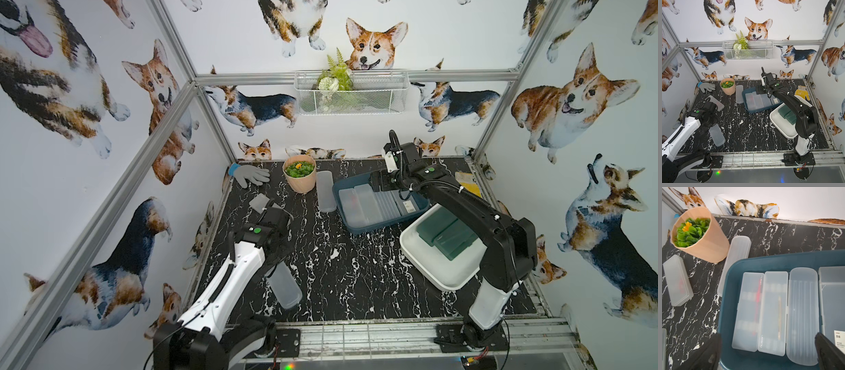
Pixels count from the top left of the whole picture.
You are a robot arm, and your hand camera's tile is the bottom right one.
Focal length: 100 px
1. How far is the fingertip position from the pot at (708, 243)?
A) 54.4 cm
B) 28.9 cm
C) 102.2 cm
B) 28.9 cm
